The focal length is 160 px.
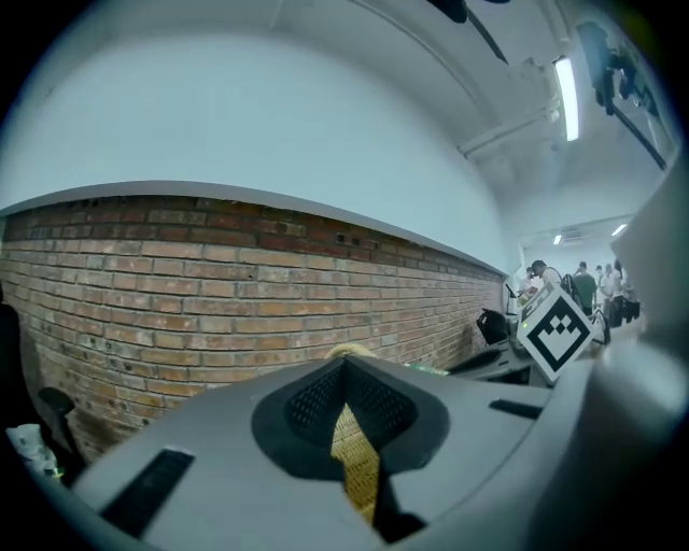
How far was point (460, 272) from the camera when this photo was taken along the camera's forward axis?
1.25m

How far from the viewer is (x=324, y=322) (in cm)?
61.9

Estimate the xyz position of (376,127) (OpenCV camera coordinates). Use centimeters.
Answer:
(17.5, -79.8, 67.9)

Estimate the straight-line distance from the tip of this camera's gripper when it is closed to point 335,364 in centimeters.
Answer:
1.9

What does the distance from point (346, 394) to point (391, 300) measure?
741 mm

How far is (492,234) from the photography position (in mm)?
1589

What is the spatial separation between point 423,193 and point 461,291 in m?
0.94

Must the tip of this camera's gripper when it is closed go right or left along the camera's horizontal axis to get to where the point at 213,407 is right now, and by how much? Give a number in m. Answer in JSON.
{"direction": "left", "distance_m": 0.060}

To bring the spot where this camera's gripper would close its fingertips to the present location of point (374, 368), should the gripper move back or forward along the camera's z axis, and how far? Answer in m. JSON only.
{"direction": "back", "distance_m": 0.025}

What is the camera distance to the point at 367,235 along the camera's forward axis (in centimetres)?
75.5

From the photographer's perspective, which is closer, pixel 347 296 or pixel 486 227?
pixel 347 296

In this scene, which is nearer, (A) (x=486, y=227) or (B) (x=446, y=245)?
(B) (x=446, y=245)

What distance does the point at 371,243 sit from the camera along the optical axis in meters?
0.77

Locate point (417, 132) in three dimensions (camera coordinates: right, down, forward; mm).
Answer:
(545, -1067, 908)

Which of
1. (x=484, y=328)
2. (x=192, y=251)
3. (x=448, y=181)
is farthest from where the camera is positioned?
(x=484, y=328)

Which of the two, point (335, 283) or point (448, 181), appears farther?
point (448, 181)

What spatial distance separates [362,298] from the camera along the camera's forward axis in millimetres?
713

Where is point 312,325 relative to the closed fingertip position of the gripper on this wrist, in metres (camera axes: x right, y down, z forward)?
(-0.124, 0.131, 0.485)

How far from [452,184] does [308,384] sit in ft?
5.13

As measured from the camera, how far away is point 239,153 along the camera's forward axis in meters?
0.37

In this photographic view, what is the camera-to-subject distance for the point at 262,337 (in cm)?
50.4

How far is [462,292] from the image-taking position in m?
1.25

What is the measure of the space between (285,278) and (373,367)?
1.734 ft

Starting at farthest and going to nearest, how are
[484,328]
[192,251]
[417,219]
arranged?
[484,328] → [417,219] → [192,251]

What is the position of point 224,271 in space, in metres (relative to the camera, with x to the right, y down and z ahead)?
(-0.389, -0.017, 0.465)

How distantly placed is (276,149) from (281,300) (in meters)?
0.52

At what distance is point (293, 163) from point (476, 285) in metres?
1.93
